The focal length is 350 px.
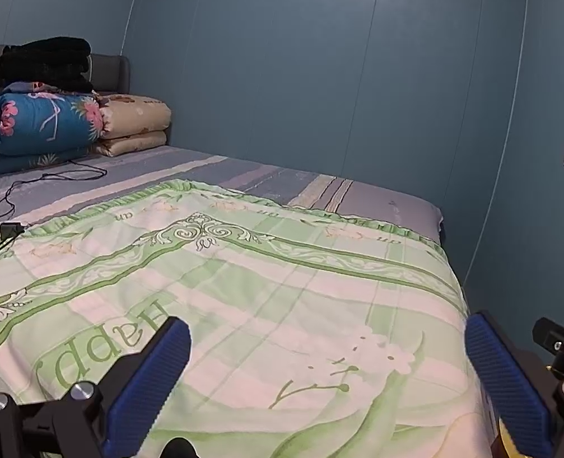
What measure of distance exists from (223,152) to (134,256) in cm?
157.2

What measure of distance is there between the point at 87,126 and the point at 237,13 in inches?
45.51

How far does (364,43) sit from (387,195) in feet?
2.82

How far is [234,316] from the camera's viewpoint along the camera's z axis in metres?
0.53

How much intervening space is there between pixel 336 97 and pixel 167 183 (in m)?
1.12

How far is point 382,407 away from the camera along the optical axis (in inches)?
13.90

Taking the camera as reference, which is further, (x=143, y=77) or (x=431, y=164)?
(x=143, y=77)

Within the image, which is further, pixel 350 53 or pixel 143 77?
pixel 143 77

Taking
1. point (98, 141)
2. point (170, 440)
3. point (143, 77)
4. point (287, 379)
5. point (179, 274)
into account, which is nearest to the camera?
point (170, 440)

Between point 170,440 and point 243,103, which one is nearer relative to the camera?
point 170,440

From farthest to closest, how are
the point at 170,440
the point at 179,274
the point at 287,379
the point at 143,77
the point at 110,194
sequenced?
the point at 143,77, the point at 110,194, the point at 179,274, the point at 287,379, the point at 170,440

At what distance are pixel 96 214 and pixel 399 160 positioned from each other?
151.9 centimetres

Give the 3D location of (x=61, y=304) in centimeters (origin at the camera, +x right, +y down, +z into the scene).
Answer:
(-35.0, 11.8, 45.2)

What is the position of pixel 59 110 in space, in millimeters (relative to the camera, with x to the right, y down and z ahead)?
(-1029, -519, 1255)

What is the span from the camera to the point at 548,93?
1.00 meters

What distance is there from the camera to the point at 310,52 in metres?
1.78

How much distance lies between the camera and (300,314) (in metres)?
0.55

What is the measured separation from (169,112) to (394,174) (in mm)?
1480

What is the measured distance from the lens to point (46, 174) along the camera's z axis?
1.21m

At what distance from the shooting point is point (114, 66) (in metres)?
2.13

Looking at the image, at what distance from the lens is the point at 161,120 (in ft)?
6.70

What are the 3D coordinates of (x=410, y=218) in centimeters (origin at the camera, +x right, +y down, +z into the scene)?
(50.9, -4.3, 130.5)

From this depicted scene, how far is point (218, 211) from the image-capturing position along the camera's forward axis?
3.212 ft
